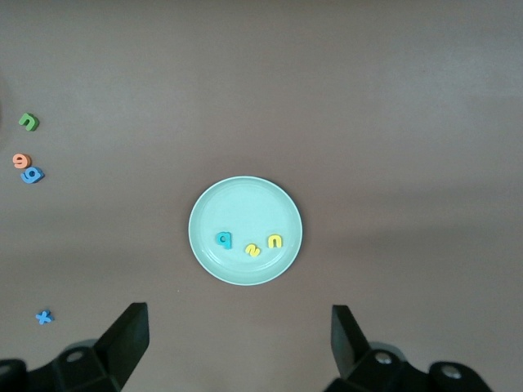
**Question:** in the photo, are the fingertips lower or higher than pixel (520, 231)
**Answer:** Lower

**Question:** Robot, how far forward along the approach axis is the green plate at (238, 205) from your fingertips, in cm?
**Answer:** 39.9 cm

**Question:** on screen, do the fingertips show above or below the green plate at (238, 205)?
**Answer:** Below

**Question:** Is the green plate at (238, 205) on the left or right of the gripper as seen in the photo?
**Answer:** Left

